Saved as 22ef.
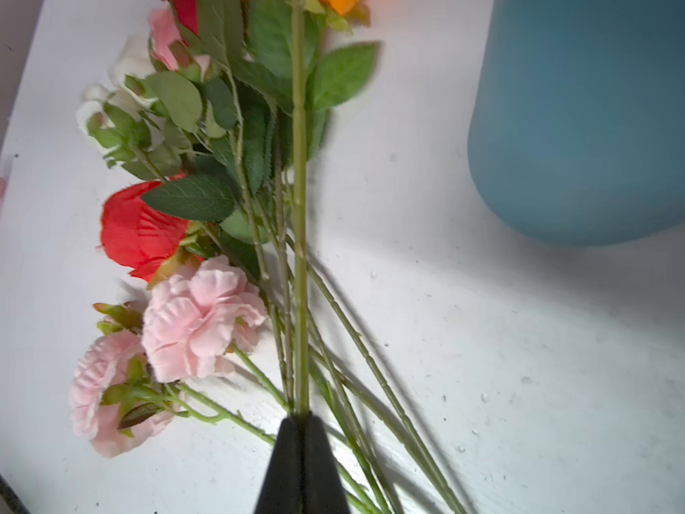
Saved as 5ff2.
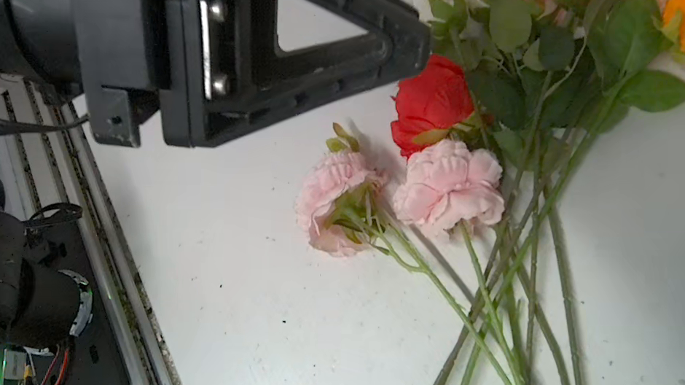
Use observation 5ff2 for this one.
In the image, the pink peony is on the right.
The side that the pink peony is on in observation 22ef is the left.
